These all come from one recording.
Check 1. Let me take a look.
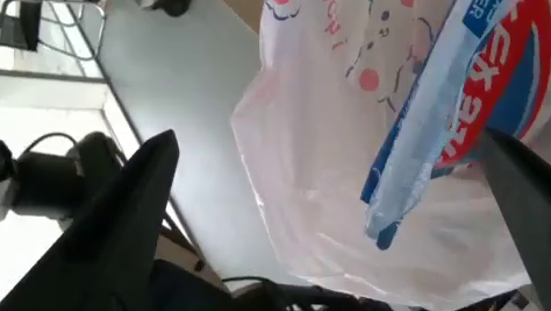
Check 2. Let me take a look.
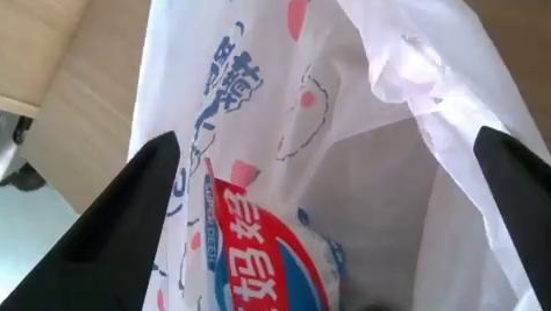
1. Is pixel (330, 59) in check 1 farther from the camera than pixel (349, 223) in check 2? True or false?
false
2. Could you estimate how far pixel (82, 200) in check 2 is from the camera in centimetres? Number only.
45.6
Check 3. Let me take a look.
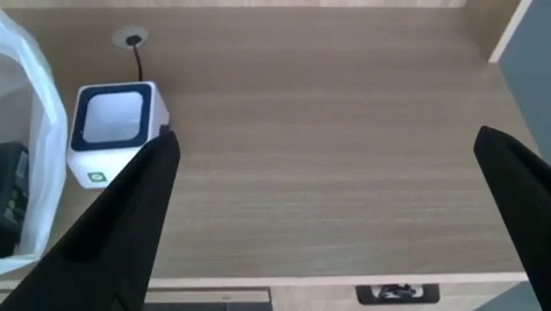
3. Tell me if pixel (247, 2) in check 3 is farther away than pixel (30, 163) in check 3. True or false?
true
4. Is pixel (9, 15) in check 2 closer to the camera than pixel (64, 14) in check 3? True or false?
true
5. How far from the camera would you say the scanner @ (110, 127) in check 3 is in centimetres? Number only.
43.9
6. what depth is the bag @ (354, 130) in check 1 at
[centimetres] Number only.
23.6
